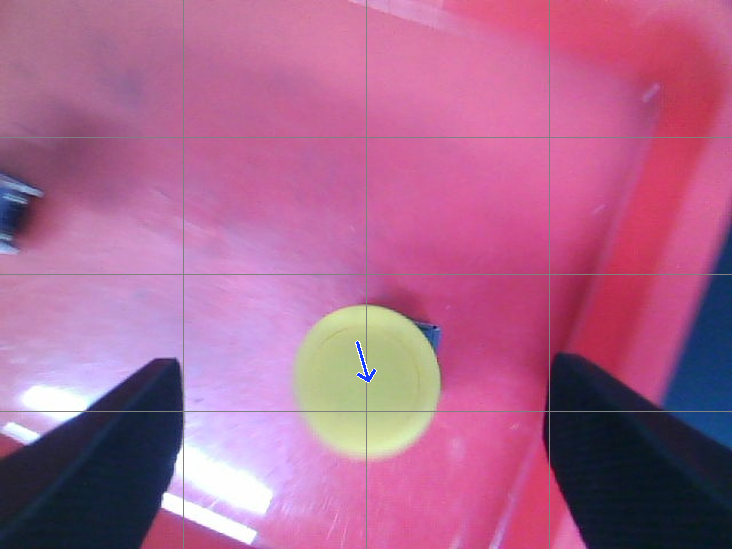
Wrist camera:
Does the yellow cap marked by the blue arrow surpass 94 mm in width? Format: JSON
{"answer": false}

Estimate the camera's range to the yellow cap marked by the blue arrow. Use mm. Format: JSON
{"answer_mm": 151}

